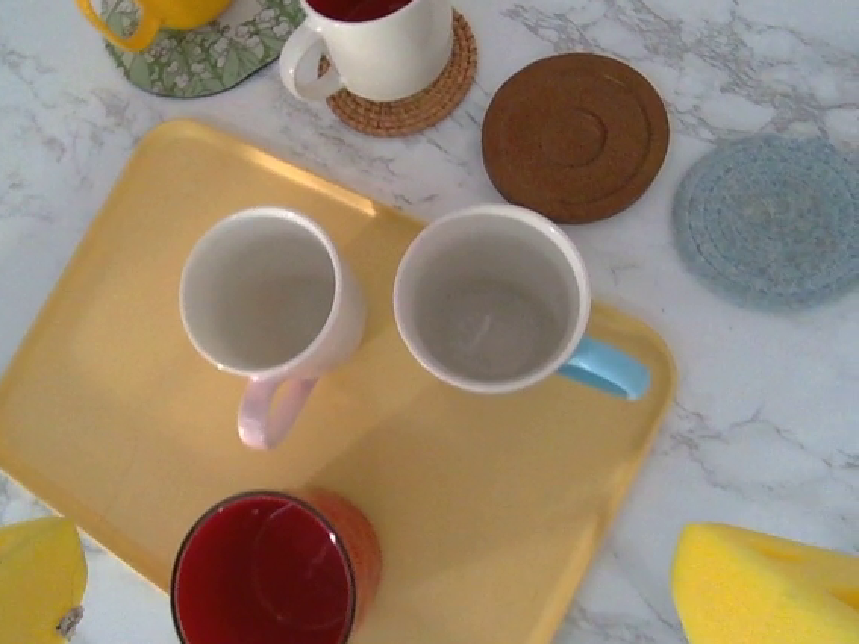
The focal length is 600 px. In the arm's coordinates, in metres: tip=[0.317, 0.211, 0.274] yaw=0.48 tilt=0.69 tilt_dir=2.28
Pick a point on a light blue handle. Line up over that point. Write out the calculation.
Light blue handle: pixel (602, 367)
Spot straight below the gripper: (462, 490)
Error right in the picture ≈ 0.064 m
Error up in the picture ≈ 0.054 m
Picture right, in the arm's axes = (cos(yaw), sin(yaw)) = (cos(0.48), sin(0.48)) = (0.887, 0.462)
Picture up, in the arm's axes = (-sin(yaw), cos(yaw)) = (-0.462, 0.887)
Move = error right × picture right + error up × picture up = 0.064 × (0.887, 0.462) + 0.054 × (-0.462, 0.887) = (0.032, 0.077) m
Goal = tip + move = (0.317, 0.211) + (0.032, 0.077) = (0.349, 0.288) m
Distance to move = √(0.032² + 0.077²) = 0.083 m
Lined up before moving (within 0.02 m)? 0.083 ≥ 0.02, so no
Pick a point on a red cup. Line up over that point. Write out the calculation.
Red cup: pixel (278, 568)
Spot straight below the gripper: (462, 490)
Error right in the picture ≈ -0.107 m
Error up in the picture ≈ -0.046 m
Picture right, in the arm's axes = (cos(yaw), sin(yaw)) = (cos(0.48), sin(0.48)) = (0.887, 0.462)
Picture up, in the arm's axes = (-sin(yaw), cos(yaw)) = (-0.462, 0.887)
Move = error right × picture right + error up × picture up = -0.107 × (0.887, 0.462) + (-0.046) × (-0.462, 0.887) = (-0.074, -0.090) m
Goal = tip + move = (0.317, 0.211) + (-0.074, -0.090) = (0.243, 0.121) m
Distance to move = √((-0.074)² + (-0.090)²) = 0.117 m
Lined up before moving (within 0.02 m)? 0.117 ≥ 0.02, so no
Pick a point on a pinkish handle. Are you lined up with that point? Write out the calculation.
Pinkish handle: pixel (264, 420)
Spot straight below the gripper: (462, 490)
Error right in the picture ≈ -0.088 m
Error up in the picture ≈ 0.033 m
Picture right, in the arm's axes = (cos(yaw), sin(yaw)) = (cos(0.48), sin(0.48)) = (0.887, 0.462)
Picture up, in the arm's axes = (-sin(yaw), cos(yaw)) = (-0.462, 0.887)
Move = error right × picture right + error up × picture up = -0.088 × (0.887, 0.462) + 0.033 × (-0.462, 0.887) = (-0.093, -0.011) m
Goal = tip + move = (0.317, 0.211) + (-0.093, -0.011) = (0.224, 0.200) m
Distance to move = √((-0.093)² + (-0.011)²) = 0.094 m
Lined up (within 0.02 m)? 0.094 ≥ 0.02, so no
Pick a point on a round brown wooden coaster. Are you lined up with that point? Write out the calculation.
Round brown wooden coaster: pixel (574, 126)
Spot straight below the gripper: (462, 490)
Error right in the picture ≈ 0.075 m
Error up in the picture ≈ 0.216 m
Picture right, in the arm's axes = (cos(yaw), sin(yaw)) = (cos(0.48), sin(0.48)) = (0.887, 0.462)
Picture up, in the arm's axes = (-sin(yaw), cos(yaw)) = (-0.462, 0.887)
Move = error right × picture right + error up × picture up = 0.075 × (0.887, 0.462) + 0.216 × (-0.462, 0.887) = (-0.033, 0.226) m
Goal = tip + move = (0.317, 0.211) + (-0.033, 0.226) = (0.284, 0.437) m
Distance to move = √((-0.033)² + 0.226²) = 0.228 m
Lined up (within 0.02 m)? 0.228 ≥ 0.02, so no
